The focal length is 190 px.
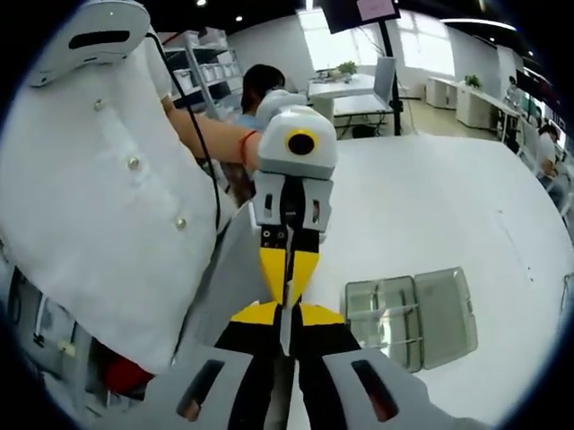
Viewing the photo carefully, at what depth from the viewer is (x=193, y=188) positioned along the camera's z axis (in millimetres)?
217

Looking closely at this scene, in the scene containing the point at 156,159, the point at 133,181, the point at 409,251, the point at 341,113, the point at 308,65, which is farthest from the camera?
the point at 308,65

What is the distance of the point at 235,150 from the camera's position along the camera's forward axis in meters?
0.306

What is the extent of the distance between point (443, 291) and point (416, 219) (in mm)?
192

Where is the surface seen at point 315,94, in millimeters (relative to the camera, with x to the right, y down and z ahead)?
(296, -1336, 1699)

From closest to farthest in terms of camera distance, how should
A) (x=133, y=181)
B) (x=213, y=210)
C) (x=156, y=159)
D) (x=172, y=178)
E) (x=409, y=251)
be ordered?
(x=133, y=181) < (x=156, y=159) < (x=172, y=178) < (x=213, y=210) < (x=409, y=251)

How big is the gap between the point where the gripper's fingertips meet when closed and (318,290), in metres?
0.222

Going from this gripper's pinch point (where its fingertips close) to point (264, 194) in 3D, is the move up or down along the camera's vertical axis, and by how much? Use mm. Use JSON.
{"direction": "up", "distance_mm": 85}

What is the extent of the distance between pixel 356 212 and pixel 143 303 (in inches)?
17.39

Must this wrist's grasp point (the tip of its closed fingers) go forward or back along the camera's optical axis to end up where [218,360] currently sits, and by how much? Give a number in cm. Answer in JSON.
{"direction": "back", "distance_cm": 7.5}

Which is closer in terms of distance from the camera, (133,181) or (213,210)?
(133,181)

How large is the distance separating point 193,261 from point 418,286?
337 millimetres

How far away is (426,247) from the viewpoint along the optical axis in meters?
0.314

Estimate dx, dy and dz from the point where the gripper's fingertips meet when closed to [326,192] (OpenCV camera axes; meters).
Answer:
(0.035, -0.089, 0.060)

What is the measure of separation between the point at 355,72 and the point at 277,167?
340.4cm

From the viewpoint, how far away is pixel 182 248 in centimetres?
18.6

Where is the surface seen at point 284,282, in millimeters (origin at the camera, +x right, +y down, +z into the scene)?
(-2, 51, 147)

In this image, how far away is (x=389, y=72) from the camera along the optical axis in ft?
1.721

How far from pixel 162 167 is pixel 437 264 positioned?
471mm

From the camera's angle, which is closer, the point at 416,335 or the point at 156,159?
the point at 156,159

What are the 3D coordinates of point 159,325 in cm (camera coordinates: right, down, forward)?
(-13.7, 11.3, 14.4)

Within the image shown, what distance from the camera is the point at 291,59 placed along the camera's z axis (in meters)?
3.072

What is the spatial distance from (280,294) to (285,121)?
0.139 m

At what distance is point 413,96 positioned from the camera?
3.169 meters

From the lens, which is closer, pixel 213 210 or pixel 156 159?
pixel 156 159

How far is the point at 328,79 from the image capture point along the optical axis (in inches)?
92.47

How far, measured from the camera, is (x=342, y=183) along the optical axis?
20.65 inches
